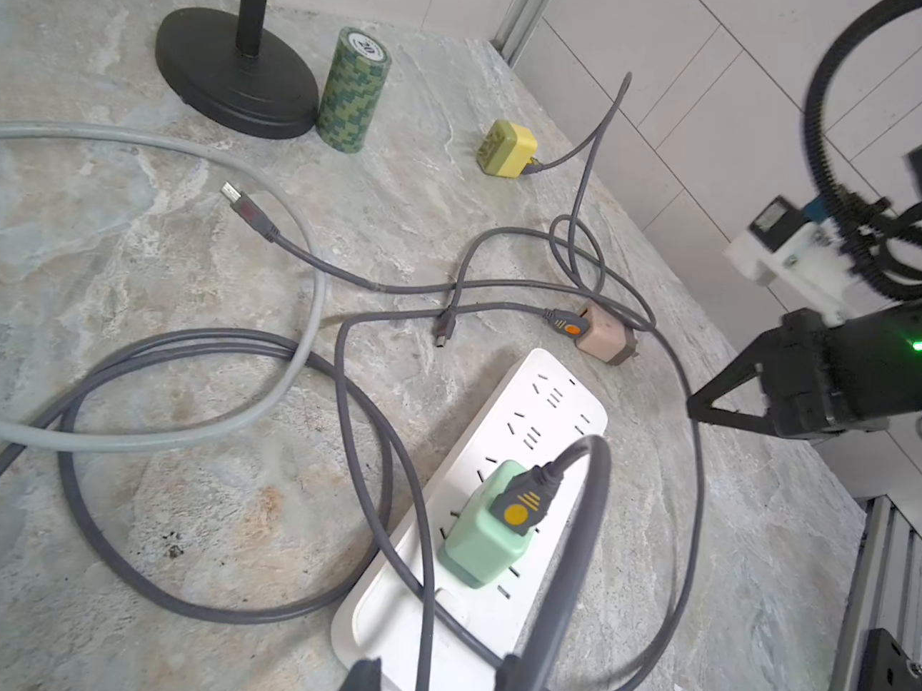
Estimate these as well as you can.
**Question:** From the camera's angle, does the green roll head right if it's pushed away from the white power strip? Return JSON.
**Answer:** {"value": "no"}

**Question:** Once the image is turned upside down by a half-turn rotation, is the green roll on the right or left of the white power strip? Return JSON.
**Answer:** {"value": "right"}

